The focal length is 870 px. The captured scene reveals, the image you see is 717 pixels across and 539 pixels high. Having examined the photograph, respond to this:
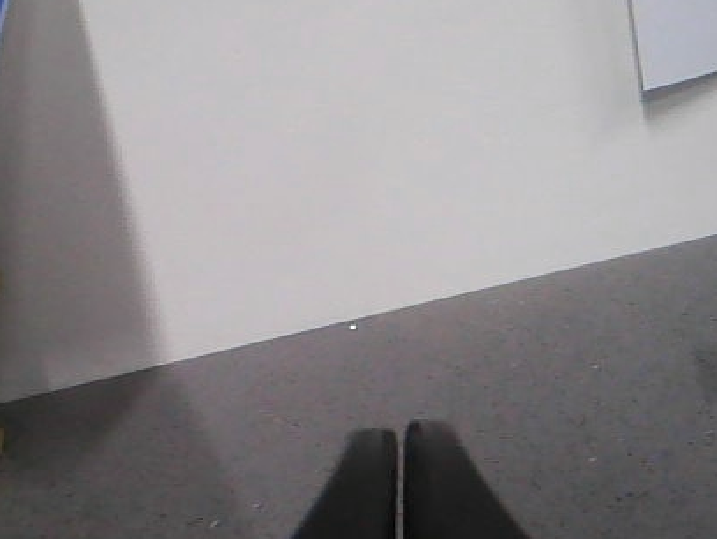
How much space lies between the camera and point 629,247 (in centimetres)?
64.0

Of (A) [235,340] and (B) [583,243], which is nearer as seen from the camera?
(B) [583,243]

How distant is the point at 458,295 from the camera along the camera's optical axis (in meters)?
0.662

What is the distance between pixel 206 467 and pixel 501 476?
0.180m

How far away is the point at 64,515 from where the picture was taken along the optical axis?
488 millimetres

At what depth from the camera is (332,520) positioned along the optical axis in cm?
9.0

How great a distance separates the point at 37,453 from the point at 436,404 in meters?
0.281

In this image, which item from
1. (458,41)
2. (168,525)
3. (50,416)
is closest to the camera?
(168,525)

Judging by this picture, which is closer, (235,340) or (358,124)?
(358,124)

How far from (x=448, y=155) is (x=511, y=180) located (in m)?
0.050

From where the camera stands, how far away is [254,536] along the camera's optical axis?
404mm

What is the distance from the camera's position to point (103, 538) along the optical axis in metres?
0.448

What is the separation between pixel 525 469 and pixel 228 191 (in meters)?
0.354

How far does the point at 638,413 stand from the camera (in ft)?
1.356

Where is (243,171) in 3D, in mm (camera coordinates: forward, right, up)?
(656, -86, 73)

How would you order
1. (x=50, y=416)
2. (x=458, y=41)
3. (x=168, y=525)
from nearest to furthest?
(x=168, y=525) → (x=458, y=41) → (x=50, y=416)

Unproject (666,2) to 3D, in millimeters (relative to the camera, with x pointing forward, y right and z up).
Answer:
(571, 204, 177)

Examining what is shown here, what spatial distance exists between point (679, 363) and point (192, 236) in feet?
1.242

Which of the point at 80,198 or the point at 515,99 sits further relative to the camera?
the point at 80,198

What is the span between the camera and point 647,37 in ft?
1.897

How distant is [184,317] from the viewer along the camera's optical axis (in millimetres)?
697

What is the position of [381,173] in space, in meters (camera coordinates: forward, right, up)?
(0.645, 0.017, 0.071)

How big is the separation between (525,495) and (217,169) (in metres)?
0.378
